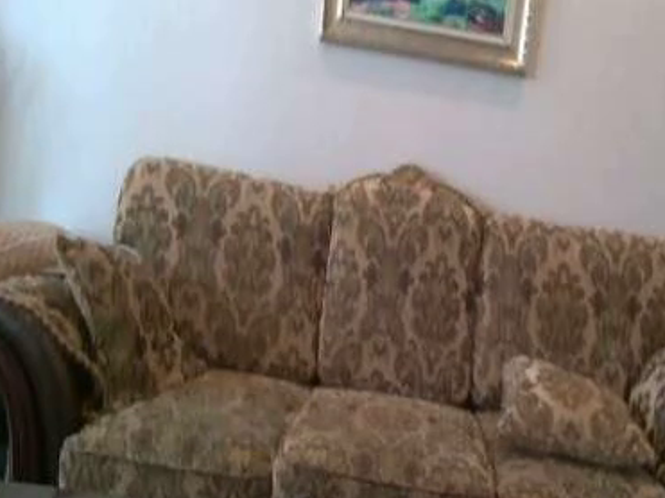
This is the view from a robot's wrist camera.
1. More than 2.7 feet between the camera and the surface at (371, 312)?
a. No
b. Yes
b.
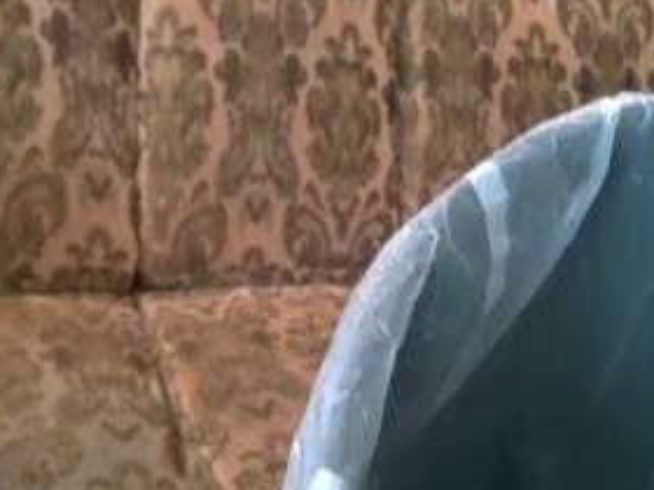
2. More than 3 feet between the camera and the surface at (134, 276)?
a. No
b. Yes
b.
